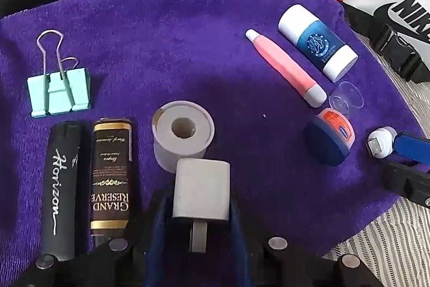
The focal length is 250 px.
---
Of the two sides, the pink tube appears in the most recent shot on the right.
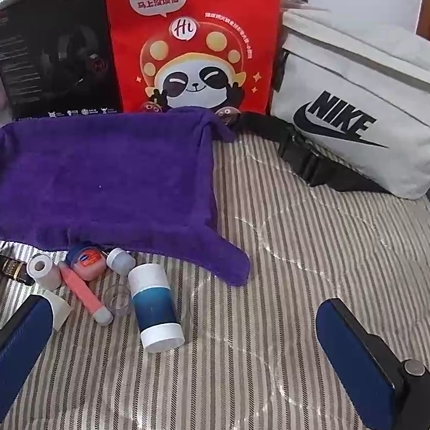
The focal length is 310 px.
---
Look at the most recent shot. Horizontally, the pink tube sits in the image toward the left.
